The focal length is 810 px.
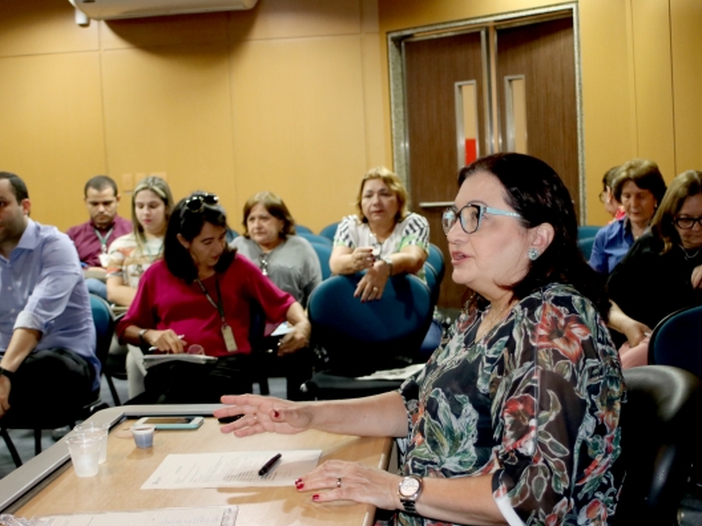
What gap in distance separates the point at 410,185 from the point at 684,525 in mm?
4572

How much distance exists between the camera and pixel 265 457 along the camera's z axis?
5.29 feet

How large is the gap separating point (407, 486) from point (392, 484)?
3cm

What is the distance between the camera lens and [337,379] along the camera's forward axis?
3469mm

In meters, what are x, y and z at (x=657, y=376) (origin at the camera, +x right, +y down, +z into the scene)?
(0.54, 0.20, 1.43)

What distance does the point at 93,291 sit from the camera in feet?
16.0

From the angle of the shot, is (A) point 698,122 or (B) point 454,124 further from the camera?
(B) point 454,124

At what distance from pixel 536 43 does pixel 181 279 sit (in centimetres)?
421

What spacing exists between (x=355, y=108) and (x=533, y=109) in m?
1.58

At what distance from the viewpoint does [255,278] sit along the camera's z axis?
342 centimetres

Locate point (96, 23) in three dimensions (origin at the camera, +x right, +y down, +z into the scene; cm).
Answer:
(-234, -221, 744)

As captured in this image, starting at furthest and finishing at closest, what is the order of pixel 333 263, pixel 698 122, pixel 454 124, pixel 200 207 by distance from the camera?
pixel 454 124
pixel 698 122
pixel 333 263
pixel 200 207

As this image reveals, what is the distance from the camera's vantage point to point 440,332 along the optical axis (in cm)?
401

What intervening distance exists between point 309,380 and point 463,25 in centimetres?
403

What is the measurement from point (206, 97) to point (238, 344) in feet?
14.8

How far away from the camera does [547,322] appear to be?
1.33 metres

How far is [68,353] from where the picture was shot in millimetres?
3330

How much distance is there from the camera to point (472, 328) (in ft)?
5.23

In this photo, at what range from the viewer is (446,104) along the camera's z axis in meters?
6.83

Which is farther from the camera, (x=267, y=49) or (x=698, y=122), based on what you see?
(x=267, y=49)

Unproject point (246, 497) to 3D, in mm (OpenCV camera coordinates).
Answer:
(-180, 405, 1398)

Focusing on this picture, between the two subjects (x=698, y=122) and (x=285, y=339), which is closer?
(x=285, y=339)

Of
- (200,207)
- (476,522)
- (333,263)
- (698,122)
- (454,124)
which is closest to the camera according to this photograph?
(476,522)
